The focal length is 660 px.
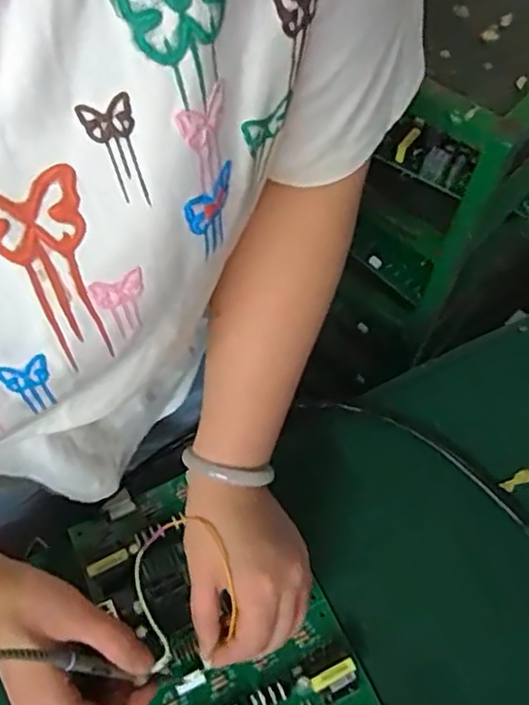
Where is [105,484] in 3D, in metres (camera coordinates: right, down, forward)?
(-0.115, 0.095, 0.475)

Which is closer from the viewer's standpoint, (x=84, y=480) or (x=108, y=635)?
(x=108, y=635)

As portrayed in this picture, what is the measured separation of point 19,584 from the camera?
15.59 inches

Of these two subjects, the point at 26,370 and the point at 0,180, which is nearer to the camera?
the point at 0,180

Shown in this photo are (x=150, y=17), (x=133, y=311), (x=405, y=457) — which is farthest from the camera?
(x=405, y=457)

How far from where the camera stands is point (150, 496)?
1.699 ft

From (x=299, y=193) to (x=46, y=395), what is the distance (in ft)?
0.584

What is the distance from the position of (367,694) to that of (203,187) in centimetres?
36.8

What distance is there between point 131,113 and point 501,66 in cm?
41.0

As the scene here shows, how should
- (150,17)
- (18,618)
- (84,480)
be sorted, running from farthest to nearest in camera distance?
(84,480)
(18,618)
(150,17)

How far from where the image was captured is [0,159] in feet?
0.731

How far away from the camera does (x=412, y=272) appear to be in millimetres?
725

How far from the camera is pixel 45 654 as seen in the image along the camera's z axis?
0.377 metres

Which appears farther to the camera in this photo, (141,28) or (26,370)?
(26,370)

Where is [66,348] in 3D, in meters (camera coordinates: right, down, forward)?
(-0.083, -0.002, 0.274)

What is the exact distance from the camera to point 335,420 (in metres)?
0.561

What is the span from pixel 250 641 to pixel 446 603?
0.550 ft

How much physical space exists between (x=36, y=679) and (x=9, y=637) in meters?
0.029

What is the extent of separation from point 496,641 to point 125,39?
0.459m

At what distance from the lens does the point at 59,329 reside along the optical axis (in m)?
0.265

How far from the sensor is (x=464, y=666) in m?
0.473

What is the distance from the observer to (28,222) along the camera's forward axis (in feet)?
0.778

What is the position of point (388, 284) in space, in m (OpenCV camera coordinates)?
(0.136, -0.075, 0.736)
